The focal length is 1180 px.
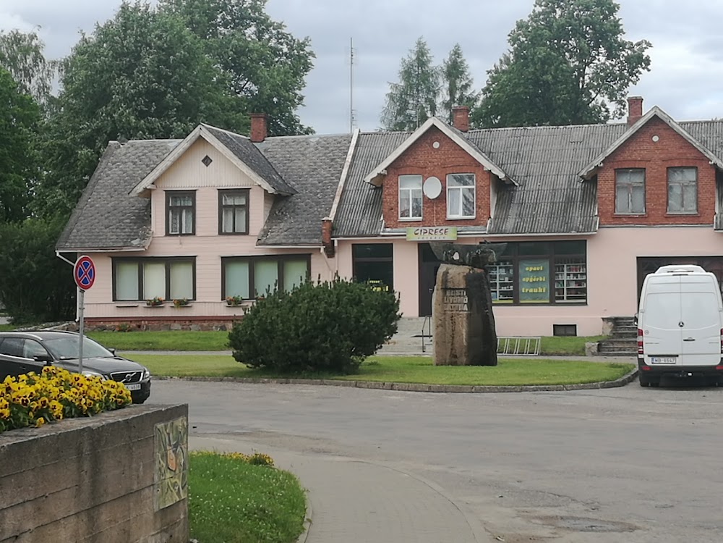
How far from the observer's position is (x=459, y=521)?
1084cm

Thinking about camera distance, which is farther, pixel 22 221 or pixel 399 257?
pixel 22 221

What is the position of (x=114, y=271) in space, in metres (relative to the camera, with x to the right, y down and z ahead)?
(-10.09, 0.01, 48.25)

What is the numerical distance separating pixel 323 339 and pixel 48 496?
69.9 ft

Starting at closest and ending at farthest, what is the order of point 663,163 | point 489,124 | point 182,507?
point 182,507
point 663,163
point 489,124

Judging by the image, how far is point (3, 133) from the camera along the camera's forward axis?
204 ft

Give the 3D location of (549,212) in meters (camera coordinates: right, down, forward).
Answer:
(7.01, -2.20, 44.12)

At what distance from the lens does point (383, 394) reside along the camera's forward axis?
25.0 meters

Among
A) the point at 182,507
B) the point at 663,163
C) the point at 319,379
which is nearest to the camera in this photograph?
the point at 182,507

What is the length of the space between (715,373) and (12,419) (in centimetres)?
2127

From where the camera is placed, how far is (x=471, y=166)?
4475cm

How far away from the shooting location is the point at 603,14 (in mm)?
73125

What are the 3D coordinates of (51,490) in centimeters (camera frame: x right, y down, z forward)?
(-187, 132, 711)

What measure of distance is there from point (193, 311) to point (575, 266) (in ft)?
49.9

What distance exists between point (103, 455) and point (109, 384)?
126 centimetres

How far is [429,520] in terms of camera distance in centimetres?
1090

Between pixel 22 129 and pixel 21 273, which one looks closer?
pixel 21 273

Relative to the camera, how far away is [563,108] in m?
70.7

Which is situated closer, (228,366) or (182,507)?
(182,507)

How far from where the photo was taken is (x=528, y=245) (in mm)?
44281

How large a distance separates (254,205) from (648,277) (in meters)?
22.9

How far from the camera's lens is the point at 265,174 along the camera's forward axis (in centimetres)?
4700

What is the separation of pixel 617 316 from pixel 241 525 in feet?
114
